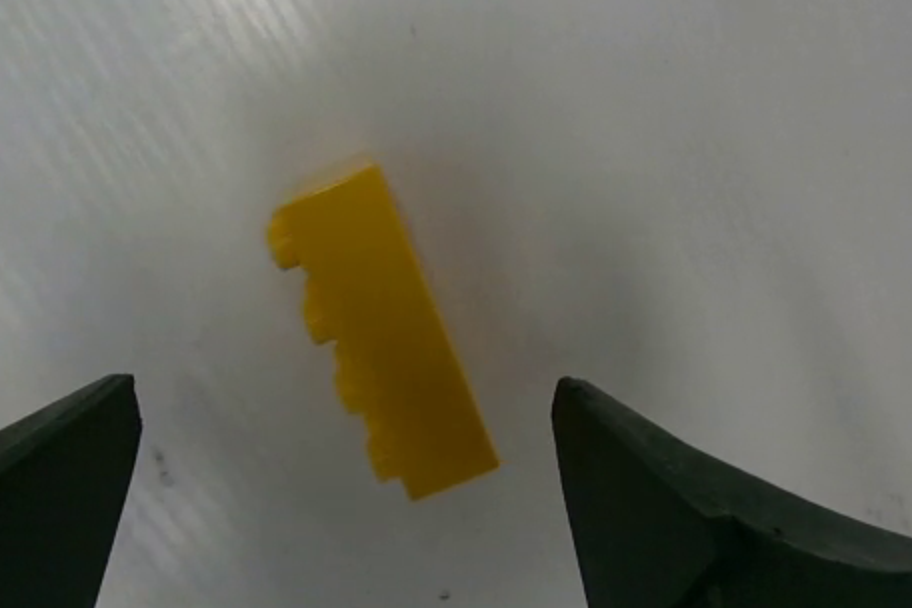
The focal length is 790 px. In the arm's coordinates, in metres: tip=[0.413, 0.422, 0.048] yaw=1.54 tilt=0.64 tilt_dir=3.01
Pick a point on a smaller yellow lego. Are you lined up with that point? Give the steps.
Smaller yellow lego: at (367, 301)
Where the gripper would land if lowered vertically: (341, 381)
Error right in the image ≈ 0.005 m
Error up in the image ≈ 0.017 m
Image right, in the arm's axes = (cos(yaw), sin(yaw)) = (cos(1.54), sin(1.54)) = (0.031, 1.000)
Image up, in the arm's axes = (-sin(yaw), cos(yaw)) = (-1.000, 0.031)
Move = error right × image right + error up × image up = 0.005 × (0.031, 1.000) + 0.017 × (-1.000, 0.031) = (-0.017, 0.006) m
New position = tip + move = (0.413, 0.422) + (-0.017, 0.006) = (0.396, 0.428) m
Length of the move = √((-0.017)² + 0.006²) = 0.018 m
Lined up (within 0.02 m)? 0.018 < 0.02, so yes
